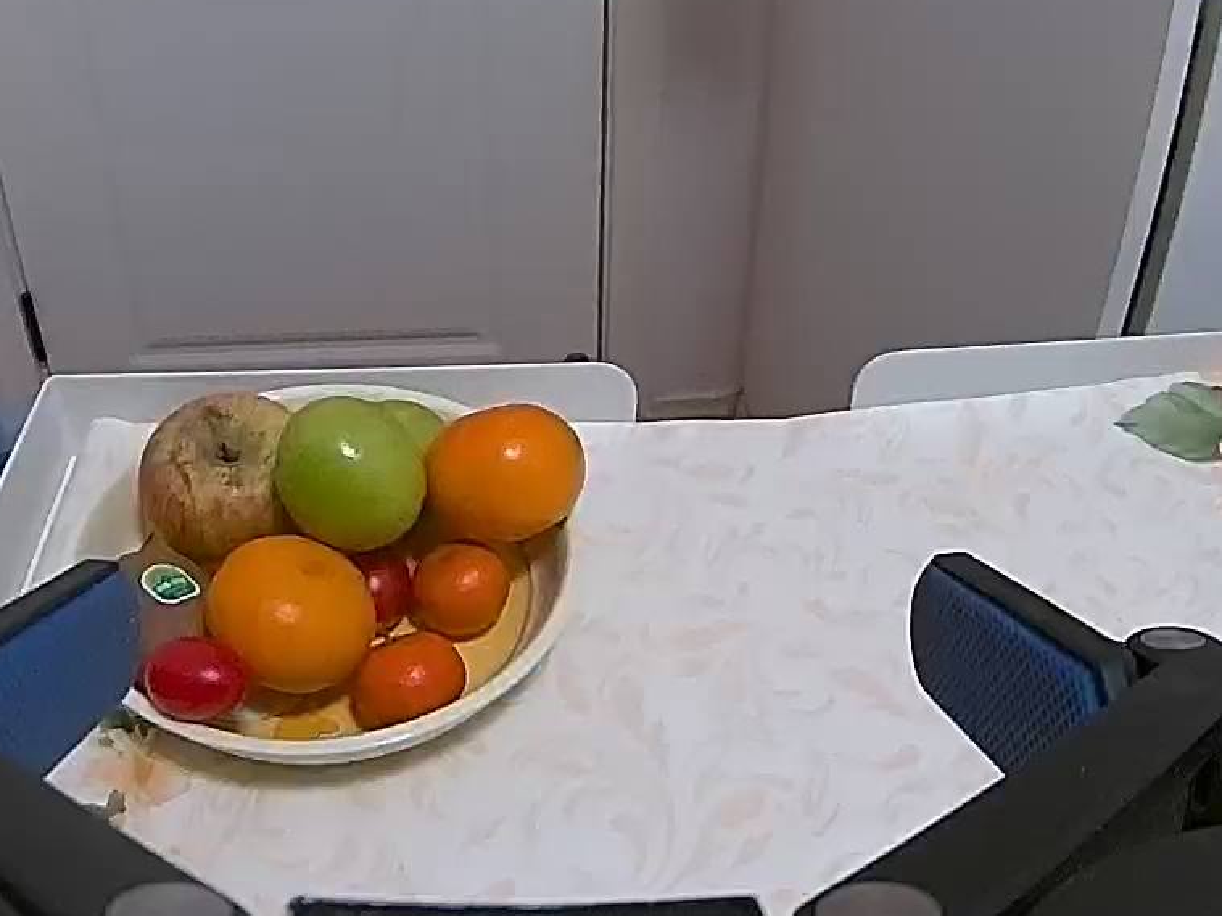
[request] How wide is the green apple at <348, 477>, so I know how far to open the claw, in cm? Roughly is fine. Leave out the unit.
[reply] 5
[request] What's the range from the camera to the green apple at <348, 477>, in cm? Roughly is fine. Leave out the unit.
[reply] 41
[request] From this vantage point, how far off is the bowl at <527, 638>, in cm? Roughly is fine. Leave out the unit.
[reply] 42
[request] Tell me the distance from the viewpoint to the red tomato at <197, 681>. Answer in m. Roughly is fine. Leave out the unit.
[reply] 0.36
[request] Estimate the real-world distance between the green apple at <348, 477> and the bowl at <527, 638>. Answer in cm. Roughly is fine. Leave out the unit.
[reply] 9
